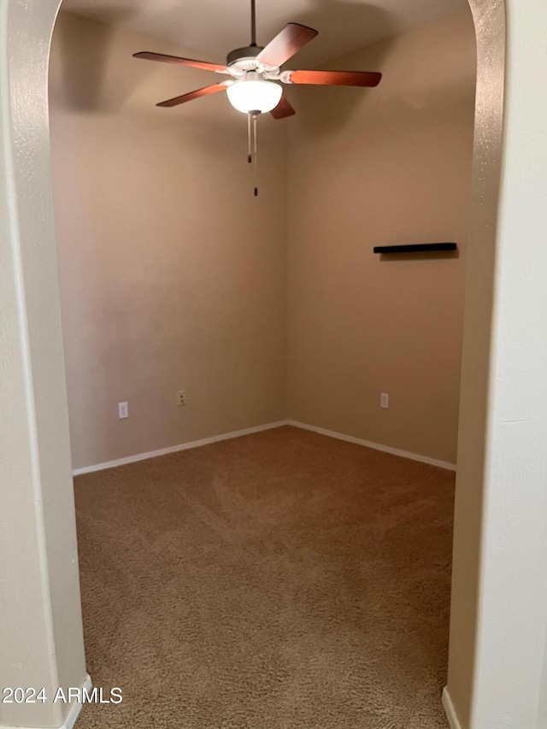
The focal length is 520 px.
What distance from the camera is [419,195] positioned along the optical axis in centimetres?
341

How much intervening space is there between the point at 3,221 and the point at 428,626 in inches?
73.2

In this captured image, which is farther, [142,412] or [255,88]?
[142,412]

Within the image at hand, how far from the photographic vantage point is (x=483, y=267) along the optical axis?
121 centimetres

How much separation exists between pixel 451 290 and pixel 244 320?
162 centimetres

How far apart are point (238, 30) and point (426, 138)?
1.38m

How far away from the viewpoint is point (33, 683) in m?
1.35

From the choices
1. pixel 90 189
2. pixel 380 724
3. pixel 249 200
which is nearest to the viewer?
pixel 380 724

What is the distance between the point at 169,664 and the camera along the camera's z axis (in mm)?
1682

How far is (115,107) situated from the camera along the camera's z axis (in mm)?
3293

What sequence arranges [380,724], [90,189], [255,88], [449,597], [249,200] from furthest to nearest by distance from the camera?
[249,200] > [90,189] > [255,88] > [449,597] > [380,724]

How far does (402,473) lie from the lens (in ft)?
11.0

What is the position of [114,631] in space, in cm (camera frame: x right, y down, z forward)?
(-57, 96, 184)

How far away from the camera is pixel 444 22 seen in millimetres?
3143

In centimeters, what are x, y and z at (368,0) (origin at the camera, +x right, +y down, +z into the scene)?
(54, -206, 292)

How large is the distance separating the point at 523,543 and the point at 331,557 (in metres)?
1.22

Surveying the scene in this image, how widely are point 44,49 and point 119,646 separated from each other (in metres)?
1.82

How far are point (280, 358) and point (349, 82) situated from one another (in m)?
2.32

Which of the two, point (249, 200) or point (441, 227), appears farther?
point (249, 200)

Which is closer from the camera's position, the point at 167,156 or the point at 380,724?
the point at 380,724

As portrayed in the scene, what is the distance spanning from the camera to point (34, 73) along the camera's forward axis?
1249 millimetres

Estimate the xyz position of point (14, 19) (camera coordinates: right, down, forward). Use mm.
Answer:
(-566, -753, 1125)

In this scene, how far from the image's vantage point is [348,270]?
12.8 ft
